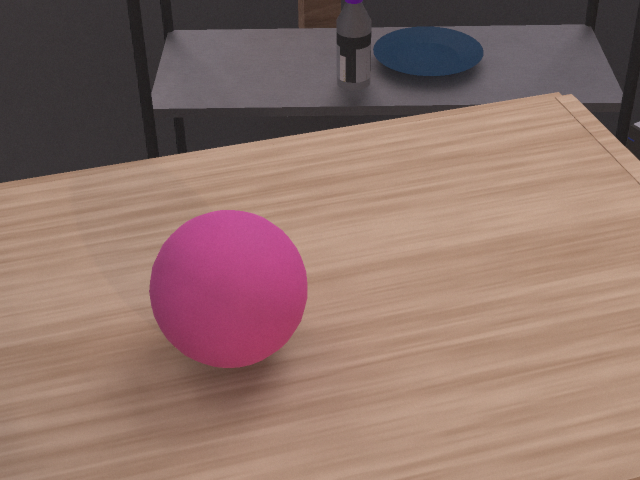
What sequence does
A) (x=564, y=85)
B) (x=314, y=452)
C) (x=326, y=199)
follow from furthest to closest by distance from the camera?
(x=564, y=85) > (x=326, y=199) > (x=314, y=452)

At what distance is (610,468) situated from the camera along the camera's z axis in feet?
0.787

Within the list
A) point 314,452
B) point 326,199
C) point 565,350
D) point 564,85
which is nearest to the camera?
point 314,452

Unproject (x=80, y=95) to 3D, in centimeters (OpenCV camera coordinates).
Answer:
(-55.3, -33.3, 239.9)

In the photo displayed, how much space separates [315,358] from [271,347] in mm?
20

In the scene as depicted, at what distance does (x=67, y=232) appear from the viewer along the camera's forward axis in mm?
318

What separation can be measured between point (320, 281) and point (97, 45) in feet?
7.966

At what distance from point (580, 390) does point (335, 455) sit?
6.5 cm

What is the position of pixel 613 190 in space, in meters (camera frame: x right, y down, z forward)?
(0.093, -0.016, 0.331)

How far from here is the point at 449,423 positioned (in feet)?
0.827

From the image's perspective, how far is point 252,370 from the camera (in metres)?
0.268

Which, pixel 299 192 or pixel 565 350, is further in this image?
pixel 299 192

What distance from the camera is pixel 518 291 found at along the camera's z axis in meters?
0.292

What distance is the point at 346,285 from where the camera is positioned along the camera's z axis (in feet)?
0.968

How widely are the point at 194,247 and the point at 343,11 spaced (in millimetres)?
1515

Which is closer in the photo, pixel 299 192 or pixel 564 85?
pixel 299 192

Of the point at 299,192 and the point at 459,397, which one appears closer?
the point at 459,397

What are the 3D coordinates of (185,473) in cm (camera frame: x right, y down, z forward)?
(-3.1, 5.4, 24.1)

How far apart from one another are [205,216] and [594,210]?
0.430 feet

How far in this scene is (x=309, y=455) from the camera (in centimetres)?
24.5

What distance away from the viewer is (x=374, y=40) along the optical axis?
1.929 meters

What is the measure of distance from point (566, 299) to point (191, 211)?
0.118 m

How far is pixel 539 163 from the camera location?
0.345 m
